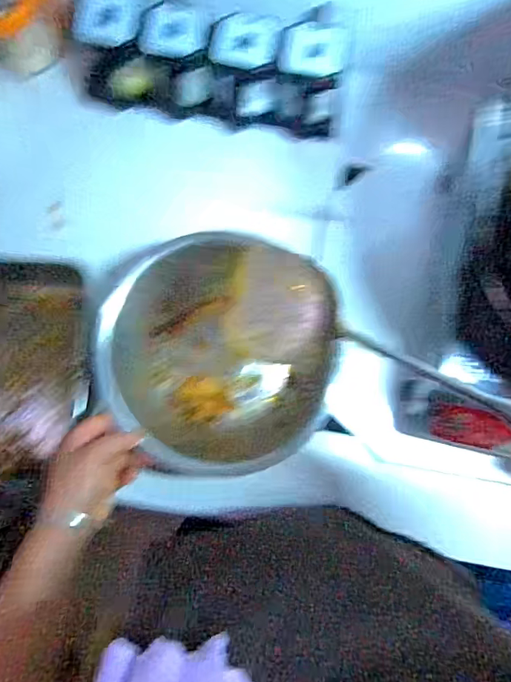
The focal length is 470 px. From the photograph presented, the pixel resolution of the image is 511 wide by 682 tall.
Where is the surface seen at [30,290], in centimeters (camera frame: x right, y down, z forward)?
(-28.4, -6.4, 59.7)

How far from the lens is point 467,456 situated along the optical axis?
561 mm

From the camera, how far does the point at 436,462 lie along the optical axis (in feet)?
1.870

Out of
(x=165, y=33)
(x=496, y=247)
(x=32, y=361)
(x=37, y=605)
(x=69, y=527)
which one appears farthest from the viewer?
(x=32, y=361)

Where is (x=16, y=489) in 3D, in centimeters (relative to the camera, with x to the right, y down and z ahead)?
(-28.1, 17.5, 55.6)

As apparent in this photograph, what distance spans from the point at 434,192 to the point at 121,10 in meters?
0.439

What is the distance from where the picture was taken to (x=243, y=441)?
55.8 cm

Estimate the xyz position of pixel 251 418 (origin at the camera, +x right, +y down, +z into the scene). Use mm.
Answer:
(-5, 93, 563)

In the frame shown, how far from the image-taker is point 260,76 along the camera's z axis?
0.574 meters

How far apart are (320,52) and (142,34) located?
20.6 cm

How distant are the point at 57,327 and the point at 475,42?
1.973 feet

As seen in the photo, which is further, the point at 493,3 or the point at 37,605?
the point at 493,3

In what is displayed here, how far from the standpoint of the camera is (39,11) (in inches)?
24.17

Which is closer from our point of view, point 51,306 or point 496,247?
point 496,247

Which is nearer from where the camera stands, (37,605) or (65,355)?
(37,605)

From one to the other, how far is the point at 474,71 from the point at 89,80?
1.566 feet

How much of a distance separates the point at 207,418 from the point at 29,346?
0.249 meters

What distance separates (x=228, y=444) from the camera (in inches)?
21.80

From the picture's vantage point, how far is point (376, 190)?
627 millimetres

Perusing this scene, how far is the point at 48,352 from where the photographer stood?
0.607 meters

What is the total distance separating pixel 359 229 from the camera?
0.649m

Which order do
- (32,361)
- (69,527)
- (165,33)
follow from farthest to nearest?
(32,361) > (165,33) > (69,527)

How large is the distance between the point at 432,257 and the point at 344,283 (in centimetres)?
12.3
